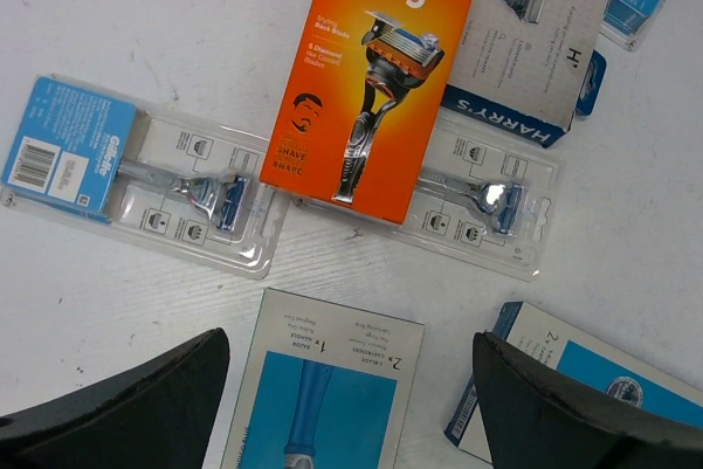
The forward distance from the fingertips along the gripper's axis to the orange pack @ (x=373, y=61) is 0.222 metres.
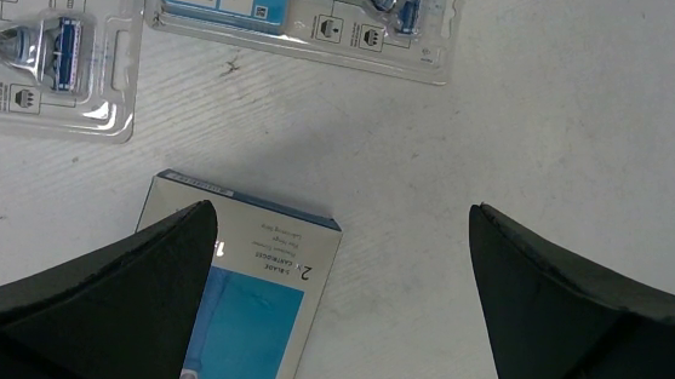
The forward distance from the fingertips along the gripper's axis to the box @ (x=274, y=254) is 0.047 metres.
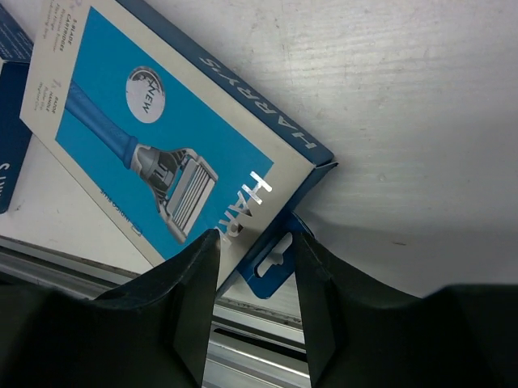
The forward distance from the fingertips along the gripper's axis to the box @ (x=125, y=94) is 0.068 metres.
